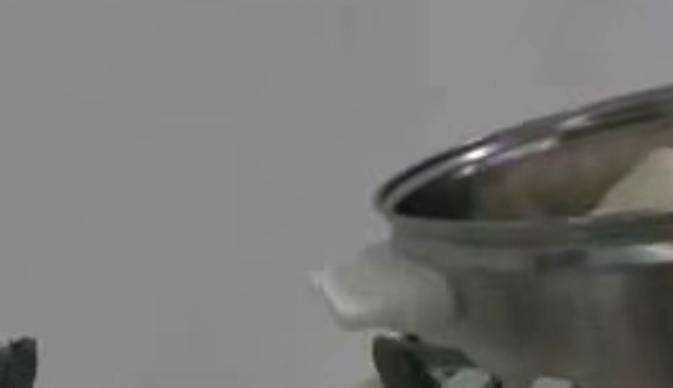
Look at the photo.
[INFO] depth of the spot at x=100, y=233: 657mm
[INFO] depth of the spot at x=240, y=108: 668mm
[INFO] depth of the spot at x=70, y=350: 665mm
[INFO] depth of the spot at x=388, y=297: 342mm
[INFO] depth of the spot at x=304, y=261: 697mm
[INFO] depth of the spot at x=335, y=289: 370mm
